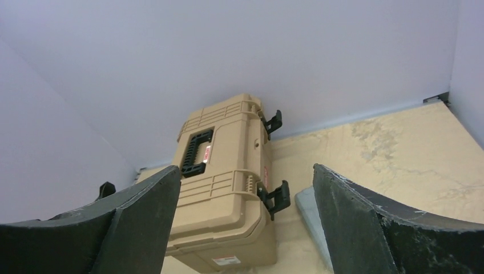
Which way, and how far, should the hand shift sideways to be centered on the black clip at column 281, row 195?
=> 71 mm right
How far ahead of the fingertips, along the approach axis, is the black clip at column 281, row 195?
=> 174 mm
